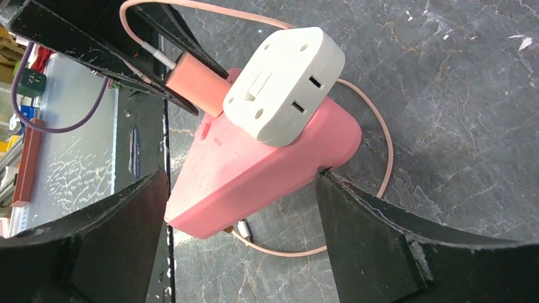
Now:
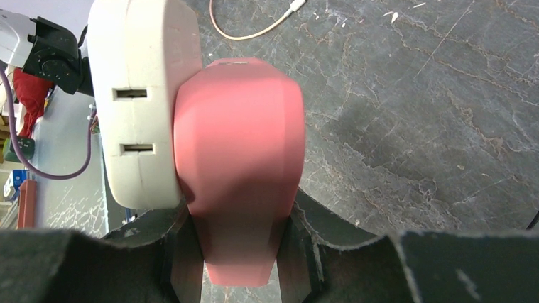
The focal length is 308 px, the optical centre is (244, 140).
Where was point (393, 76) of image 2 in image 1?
[504, 121]
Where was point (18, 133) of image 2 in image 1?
[31, 65]
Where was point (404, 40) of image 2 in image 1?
[533, 78]
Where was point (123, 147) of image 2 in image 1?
moved
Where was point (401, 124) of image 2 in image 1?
[503, 186]
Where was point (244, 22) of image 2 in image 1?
[310, 2]
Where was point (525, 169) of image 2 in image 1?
out of view
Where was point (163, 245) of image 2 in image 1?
on the gripper
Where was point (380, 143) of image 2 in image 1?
[466, 201]
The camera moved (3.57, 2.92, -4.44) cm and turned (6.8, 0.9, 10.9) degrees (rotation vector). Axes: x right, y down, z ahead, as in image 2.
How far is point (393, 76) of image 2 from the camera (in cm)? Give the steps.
Match in image 1: (504, 121)
Lens distortion: small
Without the rotation = (504, 121) rotated by (-6.8, -0.9, -10.9) degrees = (489, 110)
Shift in x = 489 - 393 = 96 px
Pixels from centre = 489 - 244 = 245 px
Depth = (focal length * move right - pixels from centre * move ahead) / shift = (308 * 3.57 - 245 * (-4.44)) / 96 = (1099.56 - (-1087.8)) / 96 = 2187.36 / 96 = 22.8 cm
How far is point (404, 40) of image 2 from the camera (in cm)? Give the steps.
Match in image 1: (533, 78)
Lens distortion: small
Without the rotation = (533, 78) rotated by (-6.8, -0.9, -10.9) degrees = (504, 65)
Shift in x = 504 - 404 = 100 px
Pixels from centre = 504 - 244 = 260 px
Depth = (focal length * move right - pixels from centre * move ahead) / shift = (308 * 3.57 - 260 * (-4.44)) / 100 = (1099.56 - (-1154.4)) / 100 = 2253.96 / 100 = 22.5 cm
